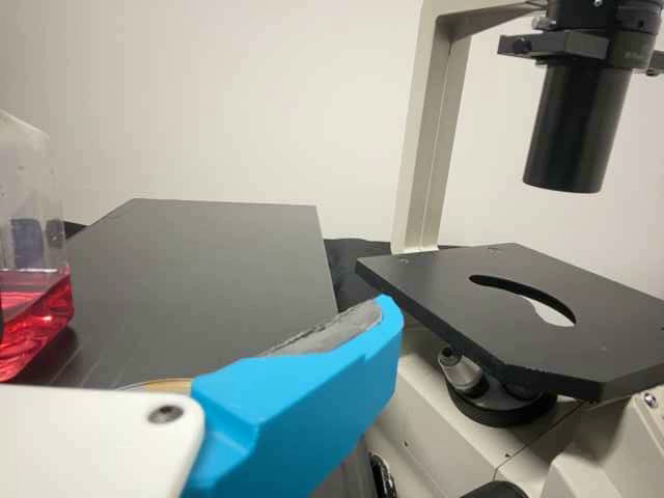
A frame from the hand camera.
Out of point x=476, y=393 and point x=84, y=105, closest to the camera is point x=476, y=393.
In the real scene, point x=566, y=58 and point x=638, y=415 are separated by 20 cm, point to point.
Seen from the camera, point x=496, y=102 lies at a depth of 96 cm.
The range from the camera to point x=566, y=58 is 26 cm.
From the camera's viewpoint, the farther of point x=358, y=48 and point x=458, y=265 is point x=358, y=48.
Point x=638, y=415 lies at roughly 23 cm from the camera.
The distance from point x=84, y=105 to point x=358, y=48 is 58 cm.
